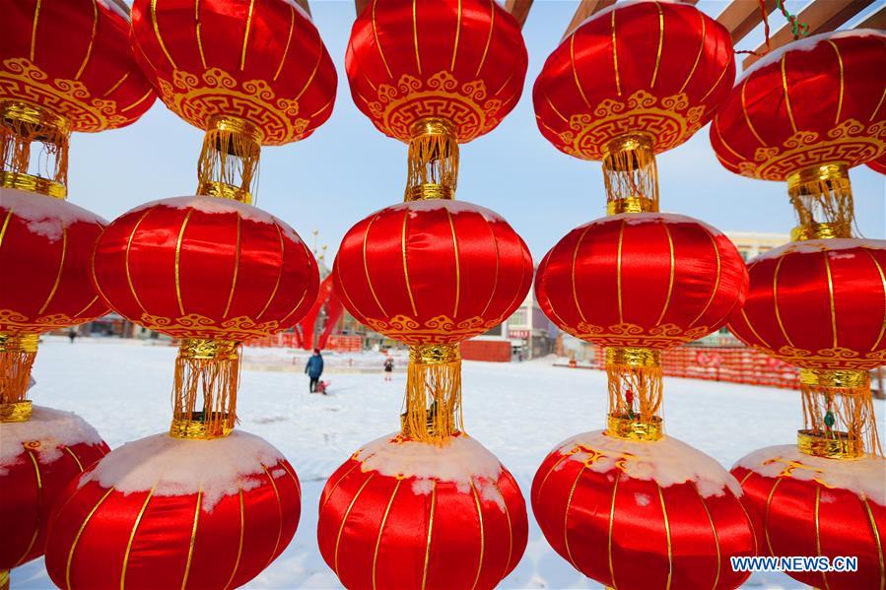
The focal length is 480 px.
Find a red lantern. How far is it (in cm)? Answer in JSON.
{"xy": [642, 280], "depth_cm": 77.1}
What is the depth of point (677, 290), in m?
0.768
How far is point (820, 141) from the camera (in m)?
0.894
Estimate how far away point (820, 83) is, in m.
0.857
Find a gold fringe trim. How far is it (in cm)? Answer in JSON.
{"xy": [433, 393], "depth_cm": 85.9}
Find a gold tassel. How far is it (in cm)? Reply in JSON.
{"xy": [205, 388], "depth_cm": 82.7}
